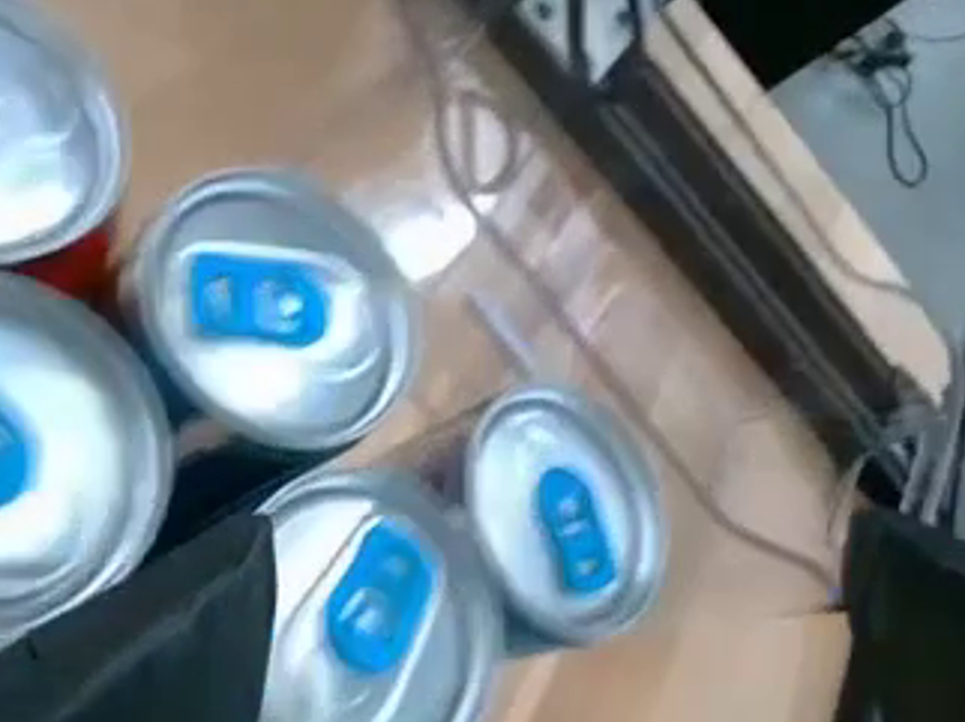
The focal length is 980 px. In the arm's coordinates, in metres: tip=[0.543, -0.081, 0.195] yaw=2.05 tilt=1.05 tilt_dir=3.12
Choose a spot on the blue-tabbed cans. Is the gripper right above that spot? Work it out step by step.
Blue-tabbed cans: pixel (379, 603)
Where the gripper would land: (293, 668)
Error right in the image ≈ 0.015 m
Error up in the image ≈ 0.013 m
Image right, in the arm's axes = (cos(yaw), sin(yaw)) = (cos(2.05), sin(2.05)) = (-0.461, 0.887)
Image up, in the arm's axes = (-sin(yaw), cos(yaw)) = (-0.887, -0.461)
Move = error right · image right + error up · image up = 0.015 · (-0.461, 0.887) + 0.013 · (-0.887, -0.461) = (-0.018, 0.007) m
Goal = tip + move = (0.543, -0.081) + (-0.018, 0.007) = (0.525, -0.074) m
Distance to move = √((-0.018)² + 0.007²) = 0.019 m
Lined up (within 0.02 m)? 0.019 < 0.02, so yes
